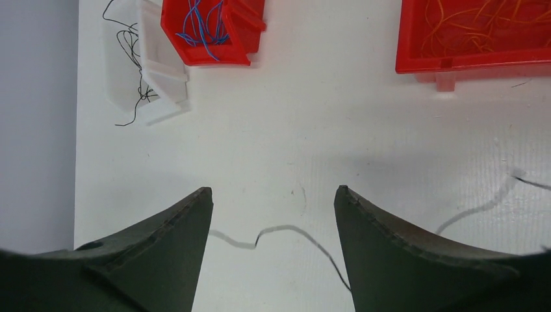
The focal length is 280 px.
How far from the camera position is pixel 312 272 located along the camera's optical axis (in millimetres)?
339

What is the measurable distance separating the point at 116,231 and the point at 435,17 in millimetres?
633

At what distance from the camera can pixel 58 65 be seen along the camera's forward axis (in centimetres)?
68.4

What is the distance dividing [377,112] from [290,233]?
181 mm

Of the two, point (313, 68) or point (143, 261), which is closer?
point (143, 261)

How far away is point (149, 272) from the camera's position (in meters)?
0.075

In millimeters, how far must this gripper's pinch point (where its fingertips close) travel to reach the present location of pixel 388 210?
195

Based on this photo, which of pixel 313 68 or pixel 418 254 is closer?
pixel 418 254

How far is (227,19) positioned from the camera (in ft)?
1.054

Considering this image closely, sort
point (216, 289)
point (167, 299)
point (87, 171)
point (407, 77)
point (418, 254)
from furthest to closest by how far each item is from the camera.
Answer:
point (87, 171) > point (216, 289) > point (407, 77) > point (167, 299) > point (418, 254)

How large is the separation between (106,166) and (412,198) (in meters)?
0.585

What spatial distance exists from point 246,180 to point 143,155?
24.6 cm

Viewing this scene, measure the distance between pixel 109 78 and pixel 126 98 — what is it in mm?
39

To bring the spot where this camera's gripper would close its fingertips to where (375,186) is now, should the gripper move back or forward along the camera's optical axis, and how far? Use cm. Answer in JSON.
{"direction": "forward", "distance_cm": 15.2}

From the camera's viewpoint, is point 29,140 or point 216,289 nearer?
point 216,289

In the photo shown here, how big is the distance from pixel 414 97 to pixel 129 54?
0.472 m

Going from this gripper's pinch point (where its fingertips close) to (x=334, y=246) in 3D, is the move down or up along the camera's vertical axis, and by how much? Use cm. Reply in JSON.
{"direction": "down", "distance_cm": 8.8}

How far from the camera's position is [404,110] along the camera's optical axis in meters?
0.288

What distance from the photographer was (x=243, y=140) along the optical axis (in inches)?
15.69

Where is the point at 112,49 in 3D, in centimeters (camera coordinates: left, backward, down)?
(27.4, -47.7, -17.9)

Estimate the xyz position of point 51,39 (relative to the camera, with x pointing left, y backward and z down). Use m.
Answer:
(0.530, -0.670, -0.276)

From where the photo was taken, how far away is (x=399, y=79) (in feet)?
0.953

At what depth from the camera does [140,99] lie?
493 mm

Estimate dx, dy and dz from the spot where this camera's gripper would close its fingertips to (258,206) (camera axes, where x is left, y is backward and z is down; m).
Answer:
(0.019, -0.233, 0.052)

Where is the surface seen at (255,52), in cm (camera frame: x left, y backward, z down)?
(2.4, -38.6, -14.2)

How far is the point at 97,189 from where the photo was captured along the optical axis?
2.014 ft

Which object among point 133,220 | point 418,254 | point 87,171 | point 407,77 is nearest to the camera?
point 418,254
